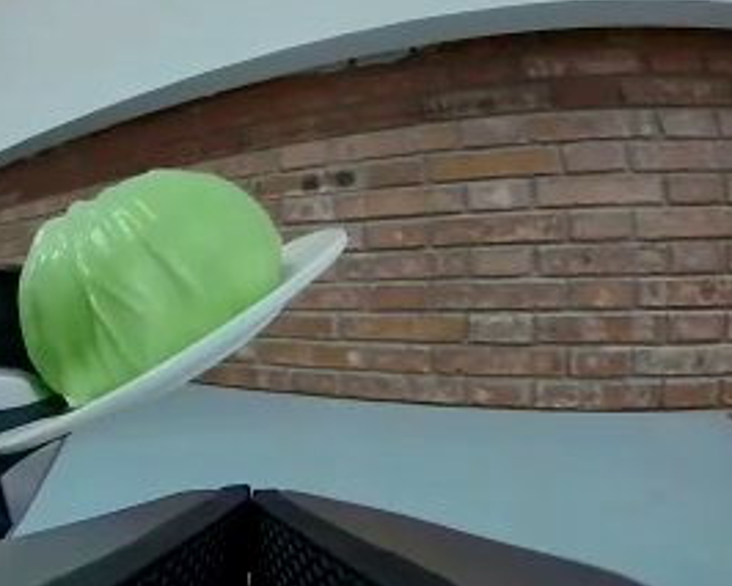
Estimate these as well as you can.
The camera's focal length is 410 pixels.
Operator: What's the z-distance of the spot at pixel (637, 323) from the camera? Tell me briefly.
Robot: About 27.2 inches from the camera.
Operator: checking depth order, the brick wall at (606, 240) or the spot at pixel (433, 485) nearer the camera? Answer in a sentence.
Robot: That would be the spot at pixel (433, 485).
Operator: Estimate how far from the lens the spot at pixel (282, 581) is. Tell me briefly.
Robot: Depth: 3.4 inches.
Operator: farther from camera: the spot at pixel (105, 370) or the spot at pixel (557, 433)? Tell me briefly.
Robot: Farther: the spot at pixel (557, 433)
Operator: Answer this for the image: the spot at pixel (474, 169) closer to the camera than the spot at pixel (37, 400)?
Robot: No
